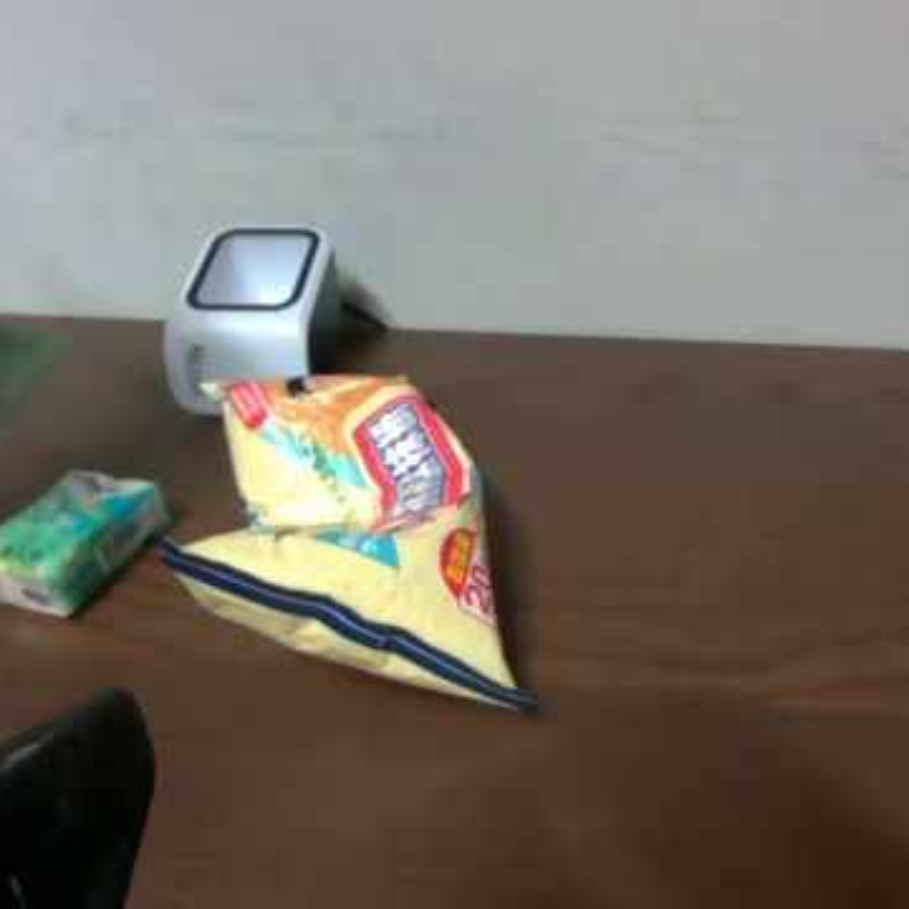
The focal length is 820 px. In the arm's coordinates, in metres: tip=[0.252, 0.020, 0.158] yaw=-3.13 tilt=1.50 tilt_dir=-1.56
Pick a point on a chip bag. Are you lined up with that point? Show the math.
Chip bag: at (352, 569)
Spot straight below the gripper: below the picture
Error right in the picture ≈ -0.069 m
Error up in the picture ≈ 0.158 m
Picture right, in the arm's axes = (cos(yaw), sin(yaw)) = (cos(-3.13), sin(-3.13)) = (-1.000, -0.012)
Picture up, in the arm's axes = (-sin(yaw), cos(yaw)) = (0.012, -1.000)
Move = error right · picture right + error up · picture up = -0.069 · (-1.000, -0.012) + 0.158 · (0.012, -1.000) = (0.071, -0.157) m
New position = tip + move = (0.252, 0.020) + (0.071, -0.157) = (0.323, -0.137) m
Length of the move = √(0.071² + (-0.157)²) = 0.172 m
Lined up (within 0.02 m)? 0.172 ≥ 0.02, so no
